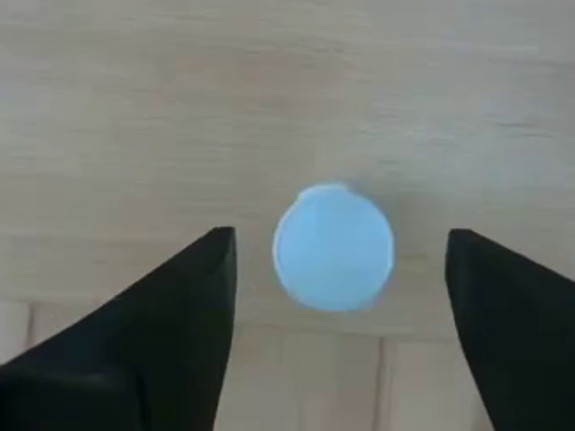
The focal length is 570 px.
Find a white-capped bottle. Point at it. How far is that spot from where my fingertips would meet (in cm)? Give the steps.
Where the fingertips would meet: pixel (344, 252), depth ≈ 11.0 cm
White-capped bottle: pixel (335, 248), depth ≈ 12.1 cm
Ahead = object depth - fingertip depth = 12.1 - 11.0 = 1.1 cm
Right of the fingertips ≈ -0.1 cm
Down from the fingertips ≈ 0.1 cm
Total distance = √(ahead² + right² + down²) = √(1.1² + (-0.1)² + 0.1²) = 1.1 cm
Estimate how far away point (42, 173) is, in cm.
19.0
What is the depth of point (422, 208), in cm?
18.0
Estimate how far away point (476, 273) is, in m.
0.090
